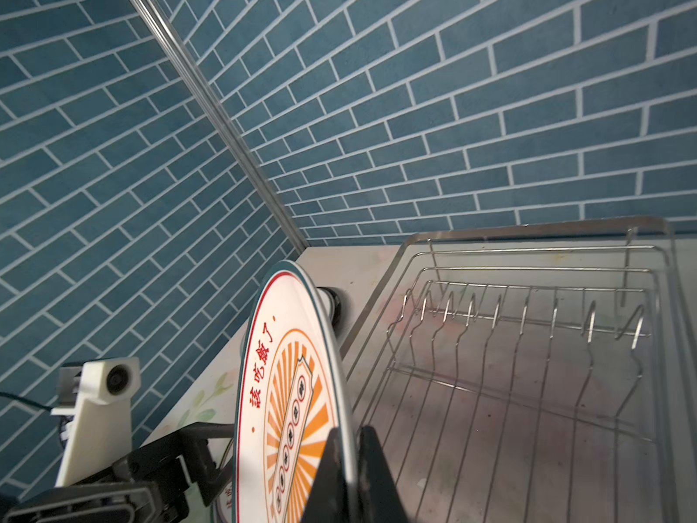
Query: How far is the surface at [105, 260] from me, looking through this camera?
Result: 60.8 cm
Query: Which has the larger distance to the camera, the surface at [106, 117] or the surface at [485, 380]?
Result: The surface at [106, 117]
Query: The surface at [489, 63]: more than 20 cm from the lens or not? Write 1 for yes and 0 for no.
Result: 1
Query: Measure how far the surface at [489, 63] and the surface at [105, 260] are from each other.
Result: 76.7 cm
